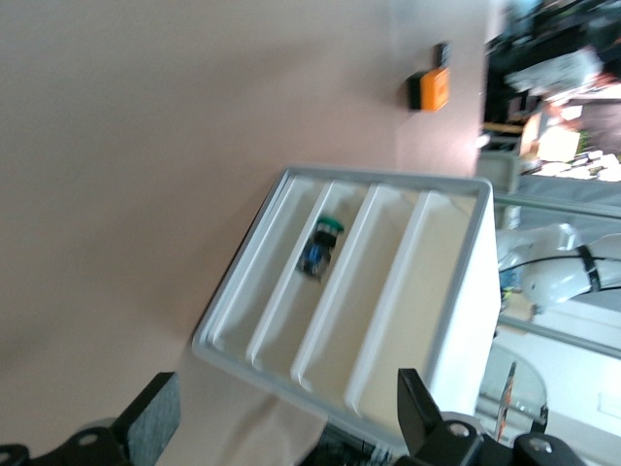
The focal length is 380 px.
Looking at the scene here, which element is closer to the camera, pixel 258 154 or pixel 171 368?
pixel 171 368

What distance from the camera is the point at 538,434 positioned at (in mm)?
100

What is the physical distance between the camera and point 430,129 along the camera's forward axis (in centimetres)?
100.1

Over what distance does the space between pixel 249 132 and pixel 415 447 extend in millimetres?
432

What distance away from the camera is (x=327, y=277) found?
0.459 m

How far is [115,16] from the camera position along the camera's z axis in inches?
13.01

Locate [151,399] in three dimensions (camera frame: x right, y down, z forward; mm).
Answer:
(-55, 55, 127)

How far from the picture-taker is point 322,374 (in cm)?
38.7

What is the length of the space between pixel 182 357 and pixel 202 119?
0.946 feet

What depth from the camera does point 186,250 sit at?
441 mm

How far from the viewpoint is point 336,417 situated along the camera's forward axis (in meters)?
0.349

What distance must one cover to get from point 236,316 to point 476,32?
1184mm

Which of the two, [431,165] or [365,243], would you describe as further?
[431,165]

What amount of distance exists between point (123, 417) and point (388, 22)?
788 mm

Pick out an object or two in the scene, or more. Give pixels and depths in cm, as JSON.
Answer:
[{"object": "green-capped button", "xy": [319, 247], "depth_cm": 47.3}, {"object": "bottom drawer", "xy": [266, 282], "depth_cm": 48.4}]

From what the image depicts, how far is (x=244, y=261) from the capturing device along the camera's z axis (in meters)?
0.495

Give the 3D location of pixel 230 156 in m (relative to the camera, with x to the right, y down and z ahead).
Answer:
(-0.103, -0.100, 0.467)

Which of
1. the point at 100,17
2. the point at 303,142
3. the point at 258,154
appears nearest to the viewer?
the point at 100,17
